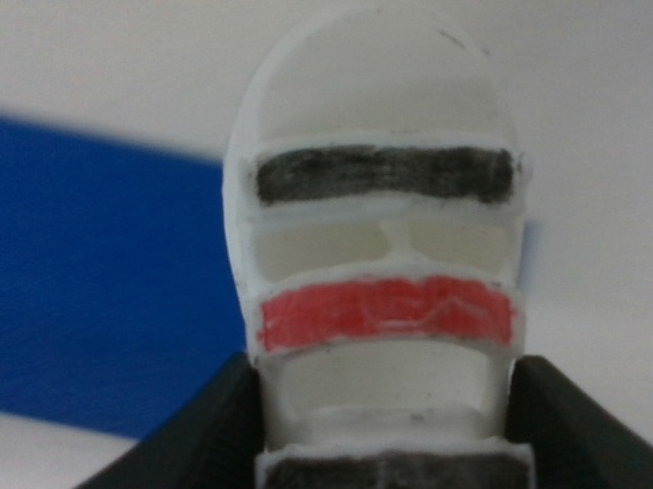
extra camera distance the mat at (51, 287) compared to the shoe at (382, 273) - 4.3 inches
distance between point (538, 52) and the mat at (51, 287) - 6.8 inches
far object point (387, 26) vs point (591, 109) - point (591, 109)
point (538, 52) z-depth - 7.5 inches
